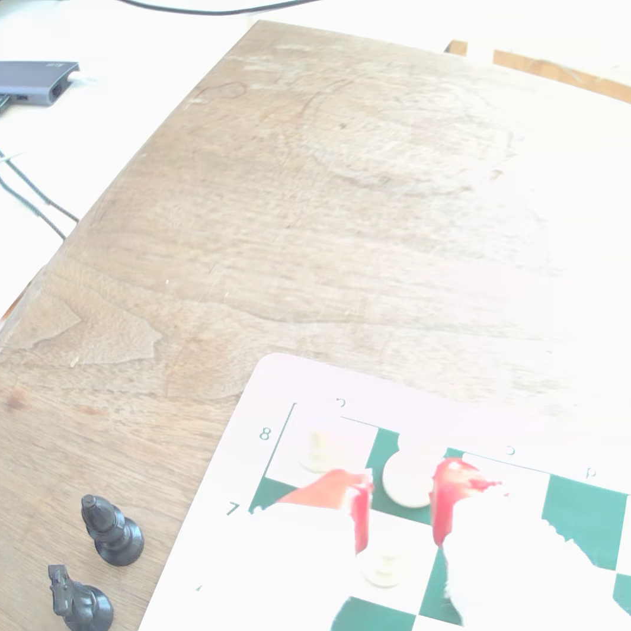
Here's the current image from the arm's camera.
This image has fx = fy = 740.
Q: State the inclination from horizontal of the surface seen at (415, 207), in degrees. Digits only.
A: 0
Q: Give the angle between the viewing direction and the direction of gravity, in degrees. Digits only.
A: 39
